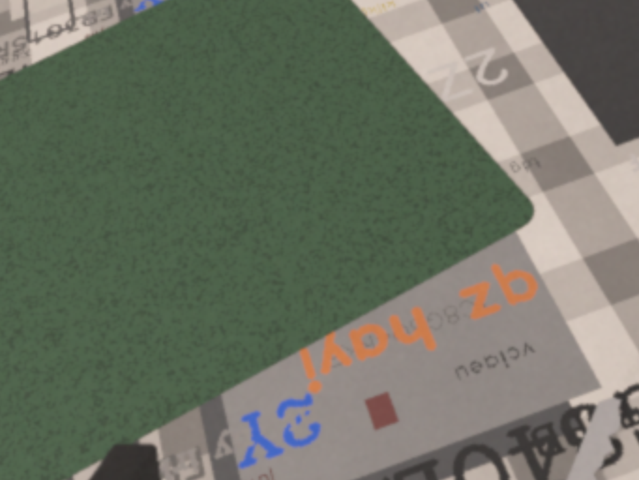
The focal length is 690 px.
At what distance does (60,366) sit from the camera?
250mm

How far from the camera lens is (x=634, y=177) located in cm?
24.3

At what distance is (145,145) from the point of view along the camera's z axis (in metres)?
0.307

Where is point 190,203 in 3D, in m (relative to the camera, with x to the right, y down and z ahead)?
(-0.051, -0.014, 0.282)

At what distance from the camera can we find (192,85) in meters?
0.323

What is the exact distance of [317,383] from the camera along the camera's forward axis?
0.734 ft

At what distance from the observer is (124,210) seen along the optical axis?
0.287m

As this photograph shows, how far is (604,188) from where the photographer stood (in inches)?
9.57

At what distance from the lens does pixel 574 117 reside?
0.869ft

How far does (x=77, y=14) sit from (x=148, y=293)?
18.4cm

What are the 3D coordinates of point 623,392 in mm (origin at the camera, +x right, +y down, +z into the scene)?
(92, 46, 199)

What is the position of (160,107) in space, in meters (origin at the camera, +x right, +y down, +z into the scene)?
(-0.070, -0.057, 0.319)

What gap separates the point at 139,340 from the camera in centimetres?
24.9
